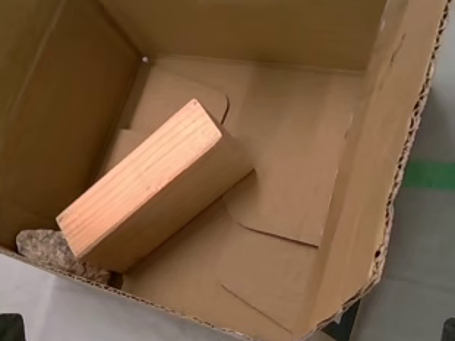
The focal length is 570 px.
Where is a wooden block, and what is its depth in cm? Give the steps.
Pixel: (189, 161)
Opposite edges: (76, 255), (224, 133)
Apparent size = √((224 − 76)² + (255 − 133)²) = 192 px
True size ≈ 12.2 cm
Depth = focal length × true size ÷ apparent size = 570 × 12.2 ÷ 192 = 36.2 cm
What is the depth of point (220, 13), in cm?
37.6
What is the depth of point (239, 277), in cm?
37.7
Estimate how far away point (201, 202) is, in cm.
38.9
